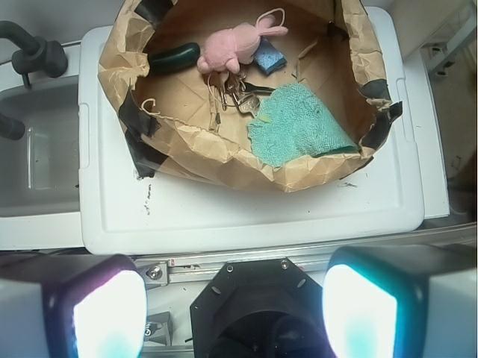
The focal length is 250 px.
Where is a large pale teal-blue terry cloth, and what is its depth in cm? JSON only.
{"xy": [299, 123], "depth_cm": 28.3}
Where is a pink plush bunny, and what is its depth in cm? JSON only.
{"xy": [235, 45], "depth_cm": 25.9}
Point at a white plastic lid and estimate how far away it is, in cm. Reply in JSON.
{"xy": [225, 215], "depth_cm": 28.9}
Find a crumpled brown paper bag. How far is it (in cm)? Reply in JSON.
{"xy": [216, 152], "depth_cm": 19.2}
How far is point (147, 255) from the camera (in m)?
0.288
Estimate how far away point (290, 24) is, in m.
0.298
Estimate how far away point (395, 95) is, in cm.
28.8
